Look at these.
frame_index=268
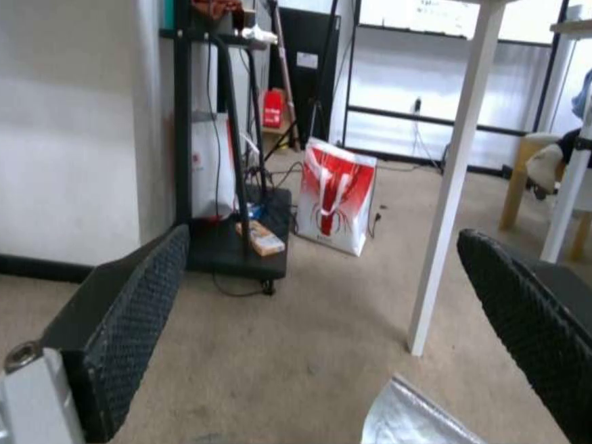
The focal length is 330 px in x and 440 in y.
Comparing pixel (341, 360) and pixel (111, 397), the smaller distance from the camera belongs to pixel (111, 397).
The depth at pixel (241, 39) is 94.3 cm.
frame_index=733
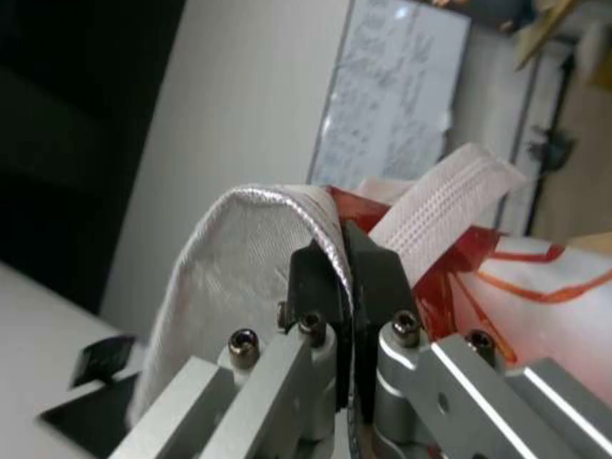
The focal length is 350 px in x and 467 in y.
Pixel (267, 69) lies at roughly 256.5 cm from the camera.
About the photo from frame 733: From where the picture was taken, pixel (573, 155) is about 232.5 cm away.
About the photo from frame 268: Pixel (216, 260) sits 102.0 cm from the camera.
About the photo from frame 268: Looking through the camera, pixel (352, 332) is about 95.4 cm away.
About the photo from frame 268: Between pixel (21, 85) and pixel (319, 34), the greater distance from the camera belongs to pixel (319, 34).
